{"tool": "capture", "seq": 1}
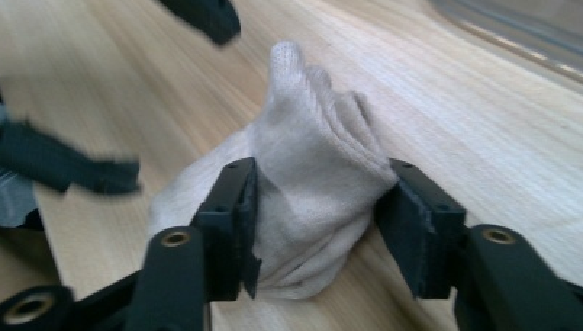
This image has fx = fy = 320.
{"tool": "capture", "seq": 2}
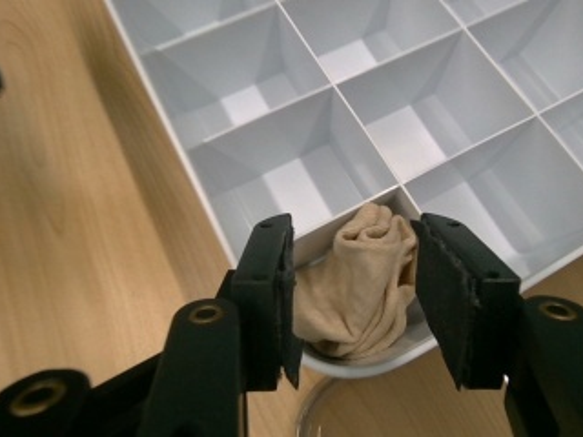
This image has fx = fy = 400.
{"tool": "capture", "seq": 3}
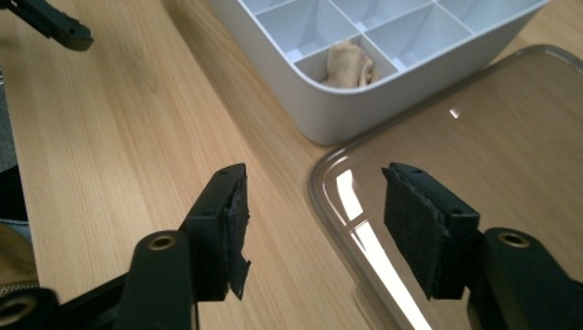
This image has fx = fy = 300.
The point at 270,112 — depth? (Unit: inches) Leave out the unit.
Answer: 10.8
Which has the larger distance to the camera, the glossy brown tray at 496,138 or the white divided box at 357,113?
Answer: glossy brown tray
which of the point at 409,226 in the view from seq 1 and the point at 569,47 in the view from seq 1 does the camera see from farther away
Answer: point at 569,47 in the view from seq 1
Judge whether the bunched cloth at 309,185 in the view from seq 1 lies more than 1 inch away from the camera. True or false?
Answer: true
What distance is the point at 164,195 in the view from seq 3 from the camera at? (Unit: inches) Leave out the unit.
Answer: 9.4
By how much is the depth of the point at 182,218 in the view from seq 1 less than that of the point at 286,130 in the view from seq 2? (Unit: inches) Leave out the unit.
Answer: 4.5
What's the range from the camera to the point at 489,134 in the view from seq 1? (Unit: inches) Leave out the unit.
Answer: 4.3
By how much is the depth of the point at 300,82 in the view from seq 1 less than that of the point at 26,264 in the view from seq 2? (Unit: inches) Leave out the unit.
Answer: 6.1
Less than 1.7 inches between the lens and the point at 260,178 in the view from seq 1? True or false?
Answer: false
